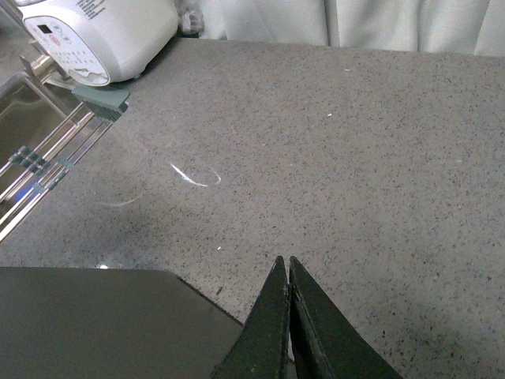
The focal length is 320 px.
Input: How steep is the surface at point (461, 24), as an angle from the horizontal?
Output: 85°
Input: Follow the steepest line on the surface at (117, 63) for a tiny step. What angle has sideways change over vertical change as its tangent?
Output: 12°
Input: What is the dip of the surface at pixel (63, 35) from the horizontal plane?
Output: 89°
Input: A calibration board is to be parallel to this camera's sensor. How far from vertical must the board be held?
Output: 50°
